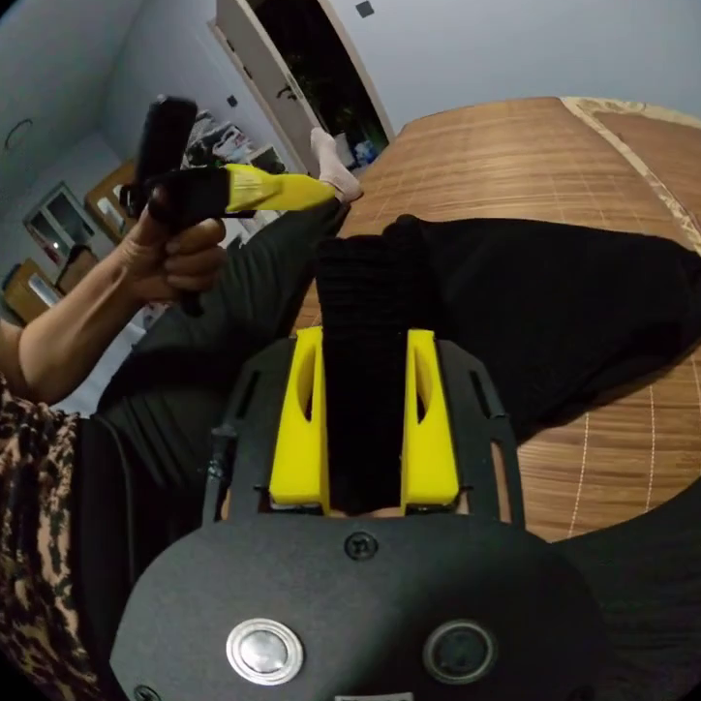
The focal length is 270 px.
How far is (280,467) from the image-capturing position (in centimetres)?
6.7

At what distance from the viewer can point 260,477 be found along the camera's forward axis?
6.4 centimetres

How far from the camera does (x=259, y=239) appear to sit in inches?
21.22

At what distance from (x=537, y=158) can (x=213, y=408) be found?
0.856 metres

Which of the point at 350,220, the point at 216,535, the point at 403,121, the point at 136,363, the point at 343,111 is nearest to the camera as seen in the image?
the point at 216,535

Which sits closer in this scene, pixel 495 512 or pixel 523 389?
pixel 495 512

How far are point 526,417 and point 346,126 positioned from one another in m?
3.932

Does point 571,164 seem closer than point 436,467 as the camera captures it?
No

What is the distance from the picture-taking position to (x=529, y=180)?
1.391 feet

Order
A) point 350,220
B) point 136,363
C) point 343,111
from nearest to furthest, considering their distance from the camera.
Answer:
1. point 136,363
2. point 350,220
3. point 343,111

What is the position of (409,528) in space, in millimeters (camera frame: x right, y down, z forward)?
(11, 37, 48)

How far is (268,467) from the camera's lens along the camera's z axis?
67mm

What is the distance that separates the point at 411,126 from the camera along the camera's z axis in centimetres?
105.1

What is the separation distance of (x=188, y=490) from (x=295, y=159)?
3.001 m

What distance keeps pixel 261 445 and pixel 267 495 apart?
14 millimetres

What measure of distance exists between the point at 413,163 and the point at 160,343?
2.740 feet

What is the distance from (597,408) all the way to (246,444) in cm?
29.1

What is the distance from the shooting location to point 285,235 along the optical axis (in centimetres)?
53.9

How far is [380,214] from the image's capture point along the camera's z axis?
23.30 inches

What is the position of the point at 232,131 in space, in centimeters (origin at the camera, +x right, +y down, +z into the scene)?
(-127.9, -226.6, 212.0)

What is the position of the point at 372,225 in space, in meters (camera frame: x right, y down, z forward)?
(0.047, -0.285, 0.571)

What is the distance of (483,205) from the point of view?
440 mm

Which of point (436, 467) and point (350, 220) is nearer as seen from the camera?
point (436, 467)
